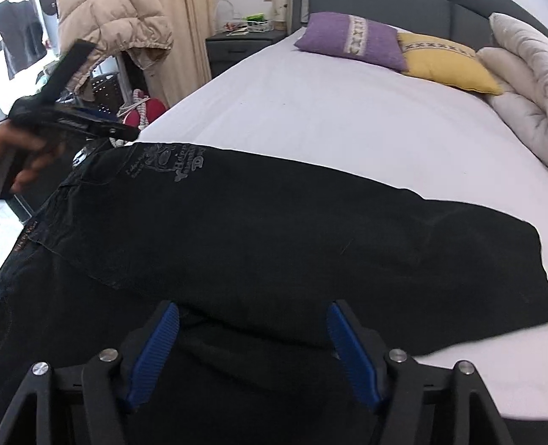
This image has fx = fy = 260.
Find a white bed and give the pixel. (357, 123)
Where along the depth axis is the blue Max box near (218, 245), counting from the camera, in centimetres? I can't find the blue Max box in this picture.
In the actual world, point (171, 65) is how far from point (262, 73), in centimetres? Estimated: 106.8 centimetres.
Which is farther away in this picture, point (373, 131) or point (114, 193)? Point (373, 131) sits farther back.
